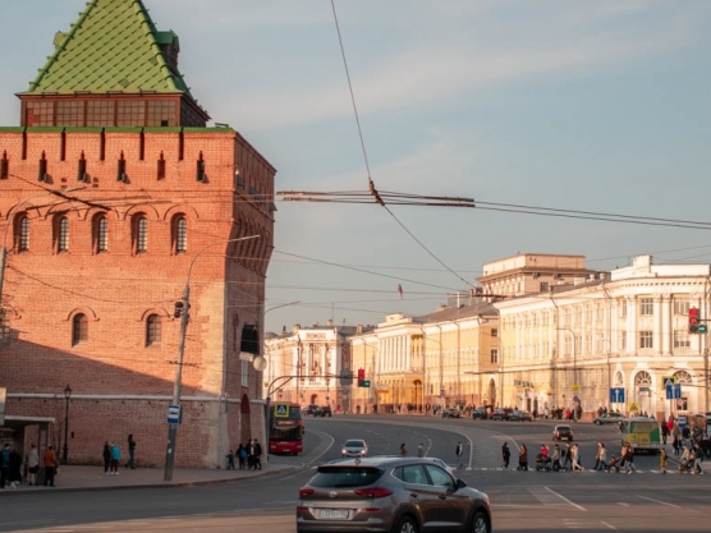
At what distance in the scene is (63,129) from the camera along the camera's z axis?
216 ft

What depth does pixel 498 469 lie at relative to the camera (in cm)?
7645

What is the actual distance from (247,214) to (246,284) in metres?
3.78

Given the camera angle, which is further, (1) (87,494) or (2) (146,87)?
(2) (146,87)

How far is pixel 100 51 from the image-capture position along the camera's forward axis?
70.0 m

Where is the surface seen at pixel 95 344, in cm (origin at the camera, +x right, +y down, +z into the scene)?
(-1207, 362, 6574)

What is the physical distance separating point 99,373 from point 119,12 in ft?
62.1

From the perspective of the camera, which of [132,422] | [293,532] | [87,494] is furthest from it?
[132,422]

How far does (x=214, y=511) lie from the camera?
3406 centimetres

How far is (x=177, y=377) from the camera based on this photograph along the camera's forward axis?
54.5 meters

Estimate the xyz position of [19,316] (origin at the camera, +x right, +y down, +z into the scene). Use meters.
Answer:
(-15.64, 2.32, 65.99)

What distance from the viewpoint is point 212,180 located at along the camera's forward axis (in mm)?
65196

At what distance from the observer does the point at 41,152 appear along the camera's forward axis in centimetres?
6576

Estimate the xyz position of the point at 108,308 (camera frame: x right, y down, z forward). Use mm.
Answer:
(-11452, 1952, 65608)

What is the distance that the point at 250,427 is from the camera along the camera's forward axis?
7256 centimetres

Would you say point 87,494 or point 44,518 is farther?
point 87,494

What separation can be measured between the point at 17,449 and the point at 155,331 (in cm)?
1737

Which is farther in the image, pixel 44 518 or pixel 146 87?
pixel 146 87

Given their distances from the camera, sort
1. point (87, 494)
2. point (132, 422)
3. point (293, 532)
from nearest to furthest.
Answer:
point (293, 532) → point (87, 494) → point (132, 422)

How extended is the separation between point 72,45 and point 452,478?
52.2m

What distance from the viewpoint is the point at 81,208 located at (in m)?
65.9

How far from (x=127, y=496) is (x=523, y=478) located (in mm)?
24432

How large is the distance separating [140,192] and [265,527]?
3889 centimetres
